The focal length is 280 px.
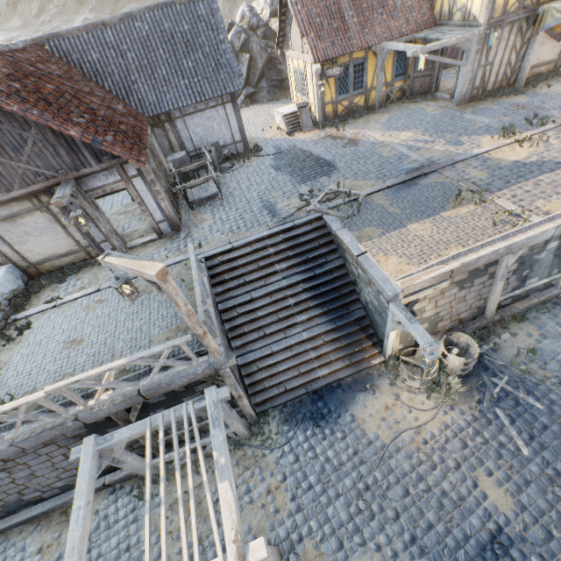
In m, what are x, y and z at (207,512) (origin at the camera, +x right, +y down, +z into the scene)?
(-1.93, 6.12, 7.40)

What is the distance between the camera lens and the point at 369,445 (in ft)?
25.4

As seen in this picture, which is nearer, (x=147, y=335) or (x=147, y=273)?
(x=147, y=273)

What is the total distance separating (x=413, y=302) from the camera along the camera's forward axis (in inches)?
301

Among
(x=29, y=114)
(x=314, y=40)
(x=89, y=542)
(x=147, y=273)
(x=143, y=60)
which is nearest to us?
(x=147, y=273)

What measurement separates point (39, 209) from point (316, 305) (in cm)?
934

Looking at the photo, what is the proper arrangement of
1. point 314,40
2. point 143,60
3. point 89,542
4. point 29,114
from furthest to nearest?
1. point 314,40
2. point 143,60
3. point 89,542
4. point 29,114

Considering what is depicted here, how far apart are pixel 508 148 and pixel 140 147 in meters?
13.1

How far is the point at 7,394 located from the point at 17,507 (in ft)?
11.3

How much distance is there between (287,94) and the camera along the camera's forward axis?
2061cm

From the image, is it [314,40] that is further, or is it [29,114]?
[314,40]

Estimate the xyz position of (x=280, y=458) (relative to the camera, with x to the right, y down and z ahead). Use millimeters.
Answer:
(-12, 5043, 7930)

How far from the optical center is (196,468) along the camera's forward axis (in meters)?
7.96

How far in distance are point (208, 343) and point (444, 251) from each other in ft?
21.9

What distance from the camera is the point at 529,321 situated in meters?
9.29

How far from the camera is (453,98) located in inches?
565

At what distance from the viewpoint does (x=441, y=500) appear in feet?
22.0

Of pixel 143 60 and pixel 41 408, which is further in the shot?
pixel 143 60

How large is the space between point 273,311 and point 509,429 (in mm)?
7189

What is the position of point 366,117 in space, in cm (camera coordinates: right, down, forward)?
(468, -887, 1521)

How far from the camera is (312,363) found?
29.9ft

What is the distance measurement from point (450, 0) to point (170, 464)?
21.5m

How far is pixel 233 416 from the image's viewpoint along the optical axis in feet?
23.2
